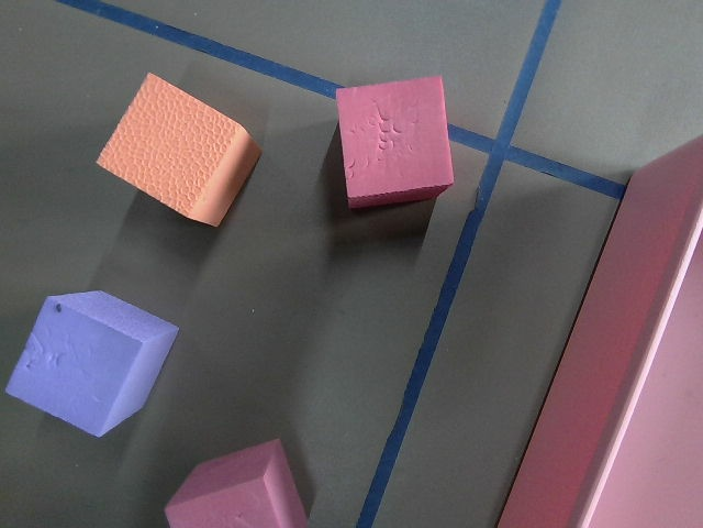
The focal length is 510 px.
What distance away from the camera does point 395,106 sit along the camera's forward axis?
0.924 feet

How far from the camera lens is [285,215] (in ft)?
1.115

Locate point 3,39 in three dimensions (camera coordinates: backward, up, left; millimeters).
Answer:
(-342, 151, 237)

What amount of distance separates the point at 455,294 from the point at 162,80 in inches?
8.66

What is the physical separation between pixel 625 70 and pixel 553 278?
14.6 cm

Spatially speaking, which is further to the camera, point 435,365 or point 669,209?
point 435,365

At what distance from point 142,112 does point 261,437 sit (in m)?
0.215

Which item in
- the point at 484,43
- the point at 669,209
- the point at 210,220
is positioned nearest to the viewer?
the point at 669,209

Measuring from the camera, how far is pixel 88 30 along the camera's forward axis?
0.342 meters

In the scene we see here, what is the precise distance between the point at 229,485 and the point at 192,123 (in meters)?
0.205

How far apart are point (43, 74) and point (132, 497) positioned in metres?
0.292

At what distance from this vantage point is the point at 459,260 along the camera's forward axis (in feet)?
1.109

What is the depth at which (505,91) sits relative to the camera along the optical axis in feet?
1.109

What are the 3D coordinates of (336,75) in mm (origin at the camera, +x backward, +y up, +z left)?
(-340, 125, 11)

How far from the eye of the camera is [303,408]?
33.9cm

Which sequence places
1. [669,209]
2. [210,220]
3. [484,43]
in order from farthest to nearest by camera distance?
1. [484,43]
2. [210,220]
3. [669,209]

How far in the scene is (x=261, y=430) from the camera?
340 mm

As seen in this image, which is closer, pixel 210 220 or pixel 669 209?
pixel 669 209

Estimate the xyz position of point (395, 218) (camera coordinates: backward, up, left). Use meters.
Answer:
(-0.339, 0.029, -0.029)

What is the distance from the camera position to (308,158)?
0.340m

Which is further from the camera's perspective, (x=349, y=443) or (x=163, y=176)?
(x=349, y=443)

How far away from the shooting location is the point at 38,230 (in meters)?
0.342

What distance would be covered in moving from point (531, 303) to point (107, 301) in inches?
10.81
